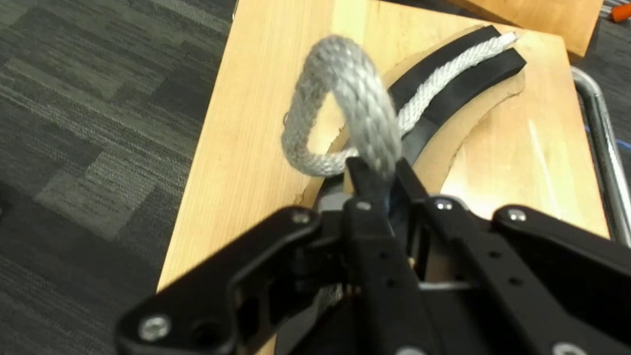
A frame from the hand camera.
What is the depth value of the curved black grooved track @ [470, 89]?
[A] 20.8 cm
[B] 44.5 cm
B

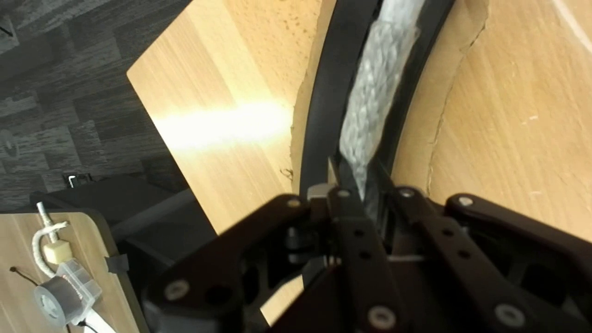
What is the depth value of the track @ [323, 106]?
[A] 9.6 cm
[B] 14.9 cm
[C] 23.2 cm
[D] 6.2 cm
C

